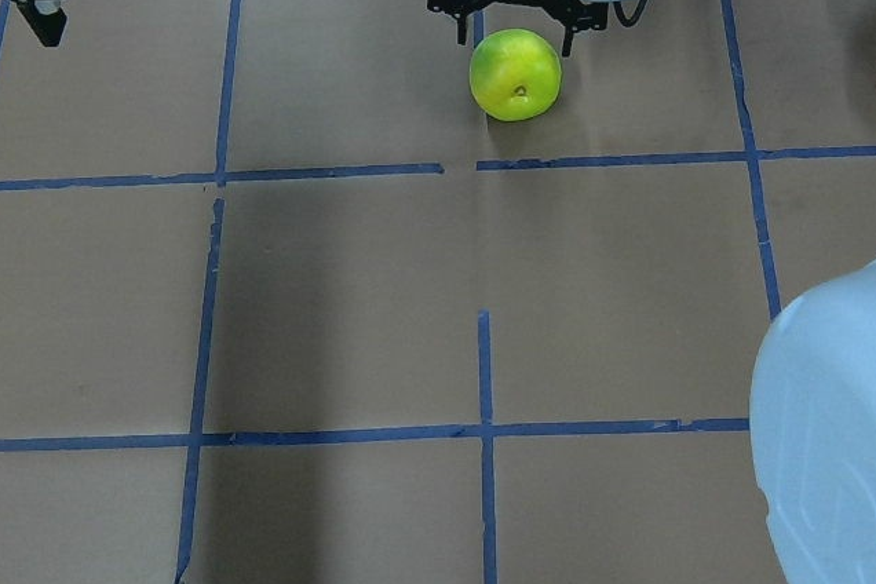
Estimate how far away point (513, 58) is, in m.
0.84
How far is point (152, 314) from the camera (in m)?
0.84
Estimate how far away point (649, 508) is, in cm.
75.3
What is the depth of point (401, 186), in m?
0.88
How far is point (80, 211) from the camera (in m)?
0.89
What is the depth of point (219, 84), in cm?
93.8
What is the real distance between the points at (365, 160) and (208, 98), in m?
0.17
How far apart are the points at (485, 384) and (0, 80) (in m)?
0.56
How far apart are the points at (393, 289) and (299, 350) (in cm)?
9.5
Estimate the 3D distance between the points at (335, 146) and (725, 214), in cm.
36.0
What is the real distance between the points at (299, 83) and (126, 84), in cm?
17.2
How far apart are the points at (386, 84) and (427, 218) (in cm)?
14.4
